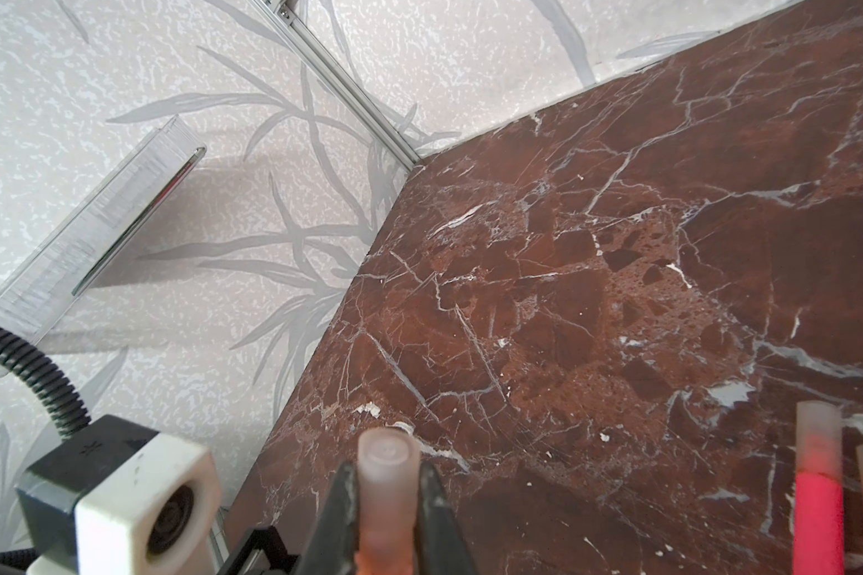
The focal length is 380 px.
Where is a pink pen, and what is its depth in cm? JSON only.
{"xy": [819, 459], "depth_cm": 18.2}
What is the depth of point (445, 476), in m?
0.339
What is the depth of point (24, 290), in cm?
43.4
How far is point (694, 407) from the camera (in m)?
0.239
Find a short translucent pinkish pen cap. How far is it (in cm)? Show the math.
Position in the image: (819, 424)
Edges: (819, 401), (819, 473)
Span in the image = 473 - 401 = 72 px
Real span ≈ 3.4 cm
Distance from the camera = focal length · real span / span in the image = 380 · 3.4 / 72 = 17.9 cm
